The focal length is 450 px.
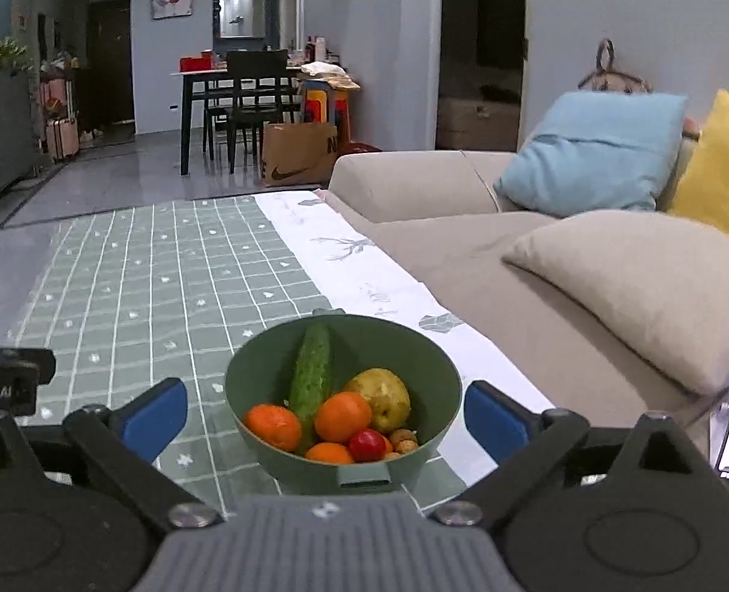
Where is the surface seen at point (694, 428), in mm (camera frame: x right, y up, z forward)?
(393, -159, 417)

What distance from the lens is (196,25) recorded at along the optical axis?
398.8 centimetres

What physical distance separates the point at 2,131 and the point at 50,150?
133.9 cm

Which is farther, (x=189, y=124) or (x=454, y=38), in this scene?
(x=454, y=38)

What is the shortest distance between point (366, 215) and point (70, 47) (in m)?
5.699

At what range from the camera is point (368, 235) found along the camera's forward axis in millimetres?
872

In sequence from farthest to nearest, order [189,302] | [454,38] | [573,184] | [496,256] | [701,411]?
[454,38] → [573,184] → [496,256] → [189,302] → [701,411]

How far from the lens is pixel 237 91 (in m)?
2.944

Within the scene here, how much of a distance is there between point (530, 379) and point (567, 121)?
0.864 metres

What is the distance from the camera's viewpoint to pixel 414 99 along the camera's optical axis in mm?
2448

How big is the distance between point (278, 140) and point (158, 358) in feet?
7.542

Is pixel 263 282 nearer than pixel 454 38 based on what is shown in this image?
Yes

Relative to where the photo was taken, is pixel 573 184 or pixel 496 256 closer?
pixel 496 256

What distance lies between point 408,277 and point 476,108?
3.193 metres

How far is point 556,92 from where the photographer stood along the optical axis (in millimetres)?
1424

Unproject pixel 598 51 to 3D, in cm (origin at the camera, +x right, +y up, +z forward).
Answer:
(74.7, 74.2, 112.7)

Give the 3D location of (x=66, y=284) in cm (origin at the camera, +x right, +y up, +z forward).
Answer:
(-48.9, 1.4, 63.4)

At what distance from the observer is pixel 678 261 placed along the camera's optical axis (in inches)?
21.85

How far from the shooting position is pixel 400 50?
7.497ft

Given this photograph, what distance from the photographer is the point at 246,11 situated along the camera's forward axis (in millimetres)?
4328

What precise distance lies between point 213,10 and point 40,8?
2073 mm

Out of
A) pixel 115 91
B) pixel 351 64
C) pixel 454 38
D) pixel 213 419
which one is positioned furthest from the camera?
pixel 115 91

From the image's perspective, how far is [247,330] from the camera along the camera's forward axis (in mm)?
558
